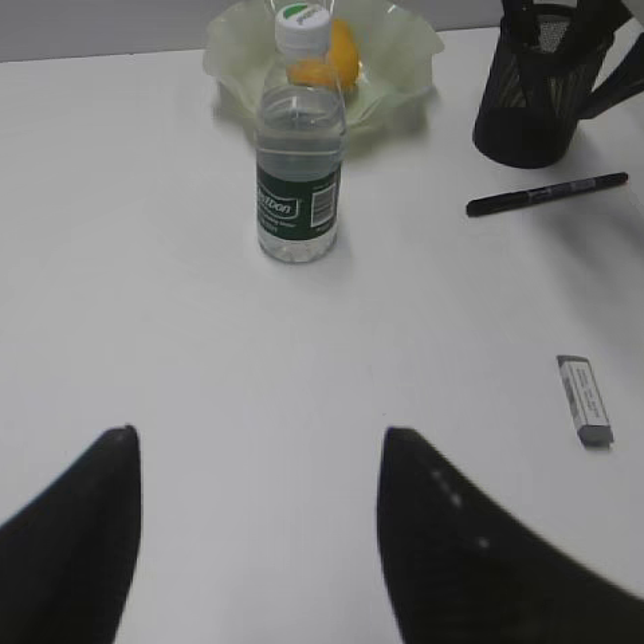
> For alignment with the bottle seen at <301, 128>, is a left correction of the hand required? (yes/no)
no
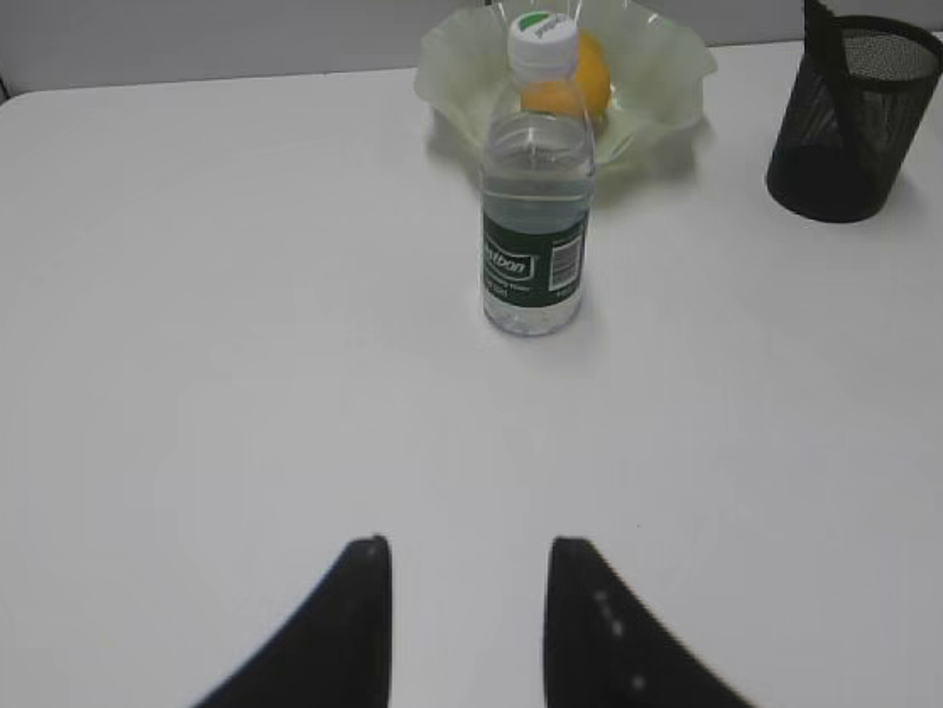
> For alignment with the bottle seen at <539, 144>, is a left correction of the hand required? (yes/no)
no
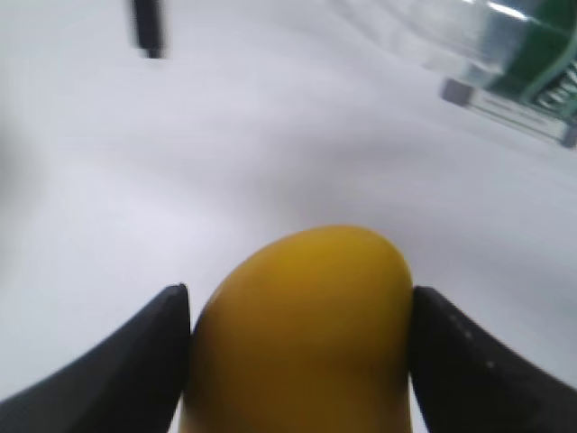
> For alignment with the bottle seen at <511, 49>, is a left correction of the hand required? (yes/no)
no
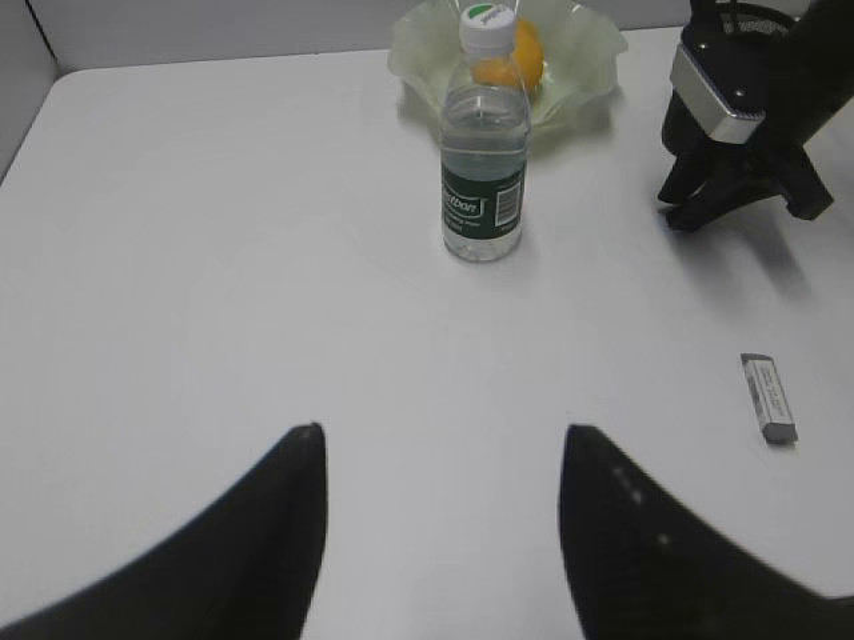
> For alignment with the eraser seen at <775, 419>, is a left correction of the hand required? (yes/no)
no
